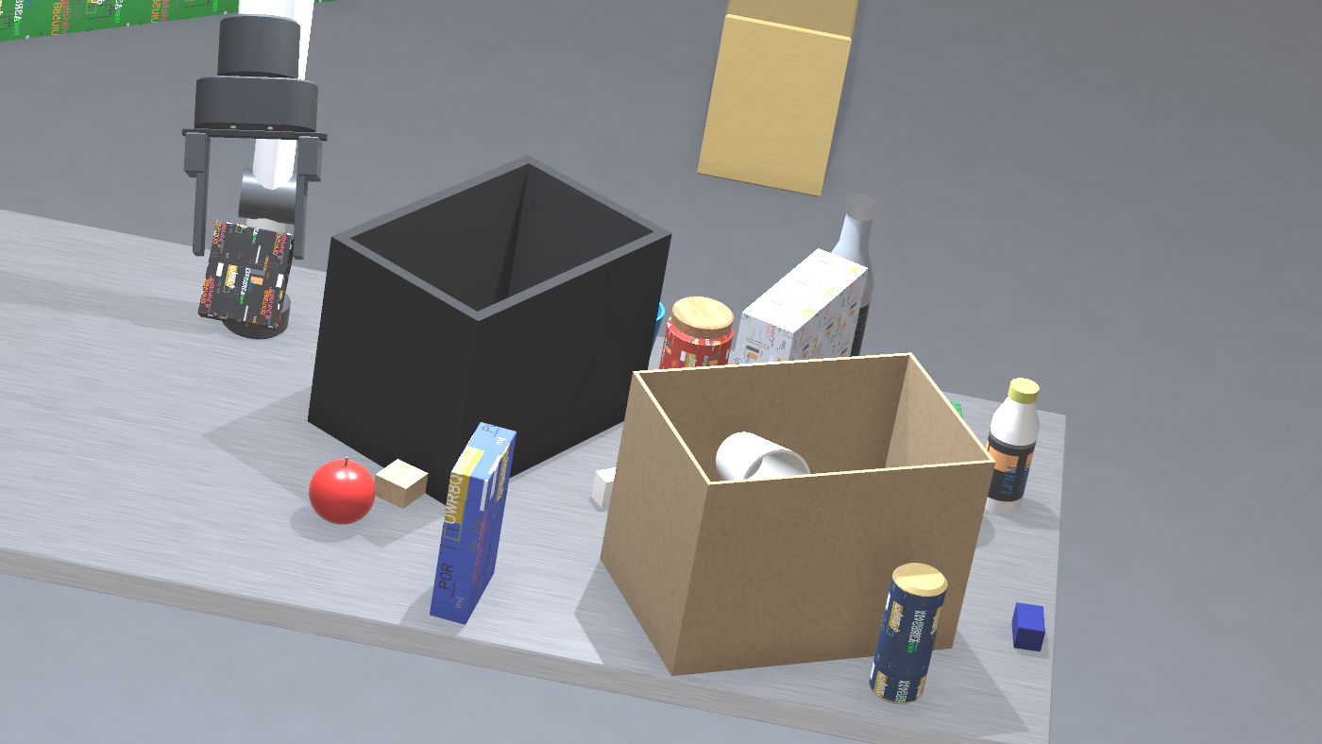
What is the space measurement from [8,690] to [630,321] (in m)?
1.326

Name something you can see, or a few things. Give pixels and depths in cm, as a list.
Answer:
- block (400, 483): 400.7 cm

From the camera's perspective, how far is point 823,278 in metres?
4.144

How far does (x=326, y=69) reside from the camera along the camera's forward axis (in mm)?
6696

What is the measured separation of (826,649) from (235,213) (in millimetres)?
2534

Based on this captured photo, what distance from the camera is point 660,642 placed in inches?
151.87

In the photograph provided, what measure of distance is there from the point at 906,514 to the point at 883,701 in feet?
0.601

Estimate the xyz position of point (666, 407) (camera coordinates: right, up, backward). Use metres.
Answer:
(0.005, -0.035, -3.913)

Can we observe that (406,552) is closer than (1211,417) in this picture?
Yes

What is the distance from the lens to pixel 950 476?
12.560 ft

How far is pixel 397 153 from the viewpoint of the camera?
255.21 inches

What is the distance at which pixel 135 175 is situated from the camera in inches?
247.54

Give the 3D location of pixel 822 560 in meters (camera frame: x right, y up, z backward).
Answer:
(0.154, -0.180, -3.827)

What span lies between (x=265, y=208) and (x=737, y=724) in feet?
4.511

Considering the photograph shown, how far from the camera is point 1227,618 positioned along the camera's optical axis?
568.1 cm

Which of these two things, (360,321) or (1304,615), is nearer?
(360,321)

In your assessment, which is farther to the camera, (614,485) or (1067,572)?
(1067,572)

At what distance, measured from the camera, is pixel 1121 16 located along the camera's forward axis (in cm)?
736.7
